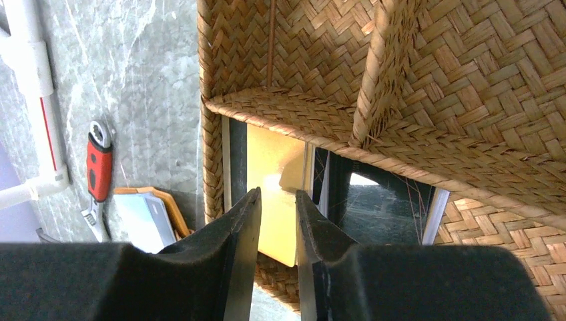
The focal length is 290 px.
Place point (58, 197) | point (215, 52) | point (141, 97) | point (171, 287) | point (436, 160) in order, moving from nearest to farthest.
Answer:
1. point (171, 287)
2. point (436, 160)
3. point (215, 52)
4. point (141, 97)
5. point (58, 197)

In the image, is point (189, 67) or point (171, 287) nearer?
point (171, 287)

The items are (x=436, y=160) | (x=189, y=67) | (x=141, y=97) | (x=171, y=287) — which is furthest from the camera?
(x=141, y=97)

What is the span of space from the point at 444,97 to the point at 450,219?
6.7 centimetres

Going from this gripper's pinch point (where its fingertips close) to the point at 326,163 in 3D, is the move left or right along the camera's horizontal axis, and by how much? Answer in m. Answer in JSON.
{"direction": "right", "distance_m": 0.027}

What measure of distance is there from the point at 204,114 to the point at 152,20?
14.2 cm

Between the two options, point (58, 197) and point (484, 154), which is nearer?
point (484, 154)

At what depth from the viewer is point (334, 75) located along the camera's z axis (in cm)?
16.6

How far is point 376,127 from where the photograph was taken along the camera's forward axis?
127mm

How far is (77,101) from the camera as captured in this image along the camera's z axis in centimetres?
35.6

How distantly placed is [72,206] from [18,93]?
7.99 inches

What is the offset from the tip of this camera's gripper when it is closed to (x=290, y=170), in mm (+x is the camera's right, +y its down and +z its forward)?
(7, -12, 7)

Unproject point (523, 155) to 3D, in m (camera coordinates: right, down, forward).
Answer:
(0.102, -0.002, 0.124)

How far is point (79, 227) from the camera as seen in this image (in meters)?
0.527

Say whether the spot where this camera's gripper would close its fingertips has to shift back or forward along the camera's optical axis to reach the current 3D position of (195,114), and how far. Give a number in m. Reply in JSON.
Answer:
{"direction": "forward", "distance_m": 0.096}

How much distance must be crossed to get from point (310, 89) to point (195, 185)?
0.160 m

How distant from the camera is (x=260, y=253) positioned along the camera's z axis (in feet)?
0.631

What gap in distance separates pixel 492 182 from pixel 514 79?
2.21 inches

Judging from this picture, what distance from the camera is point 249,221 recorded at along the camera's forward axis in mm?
106

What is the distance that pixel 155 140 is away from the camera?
0.951 feet

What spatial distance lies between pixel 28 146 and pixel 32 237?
12.13 inches

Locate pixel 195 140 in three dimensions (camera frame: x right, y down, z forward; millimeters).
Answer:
(-82, -17, 256)

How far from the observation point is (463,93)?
13.5cm

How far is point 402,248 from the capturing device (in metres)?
0.033

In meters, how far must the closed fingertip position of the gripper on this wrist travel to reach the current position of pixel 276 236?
0.038

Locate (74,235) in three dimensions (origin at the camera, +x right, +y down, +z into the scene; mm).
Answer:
(-421, 149, 563)

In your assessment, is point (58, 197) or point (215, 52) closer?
point (215, 52)
